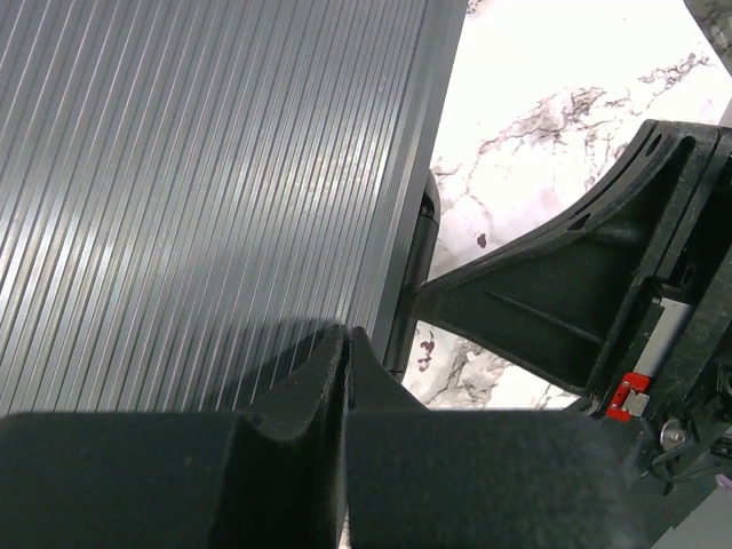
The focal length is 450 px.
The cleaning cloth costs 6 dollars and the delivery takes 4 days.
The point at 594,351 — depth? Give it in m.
0.168 m

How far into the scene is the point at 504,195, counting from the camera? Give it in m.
0.306 m

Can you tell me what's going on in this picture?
Black gripper parts are beside a large grey ridged panel, with a white marble-patterned surface showing next to it.

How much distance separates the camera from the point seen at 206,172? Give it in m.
0.134 m

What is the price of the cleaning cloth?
The cleaning cloth costs 6 dollars.

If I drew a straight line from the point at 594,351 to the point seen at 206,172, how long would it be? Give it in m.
0.150 m

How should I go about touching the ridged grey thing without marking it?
Hold it gently by its smooth edge and avoid scraping anything hard across the ridges.

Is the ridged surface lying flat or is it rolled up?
Lying flat

